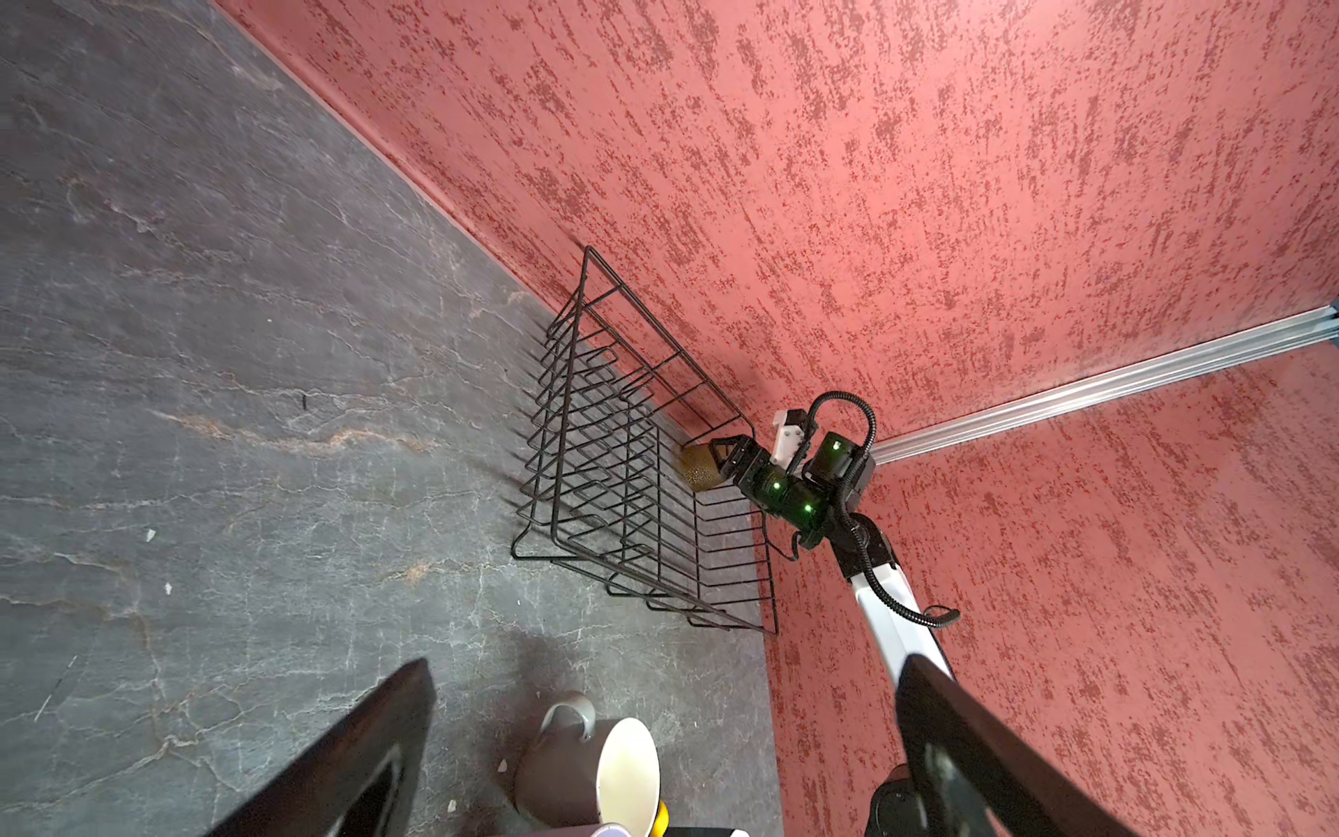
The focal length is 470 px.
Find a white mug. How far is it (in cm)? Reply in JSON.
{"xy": [588, 771], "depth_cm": 35.0}
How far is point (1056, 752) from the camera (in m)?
0.678
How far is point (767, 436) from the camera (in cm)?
95.2
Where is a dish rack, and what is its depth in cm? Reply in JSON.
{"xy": [681, 550], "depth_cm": 74.1}
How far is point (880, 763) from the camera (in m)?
0.782
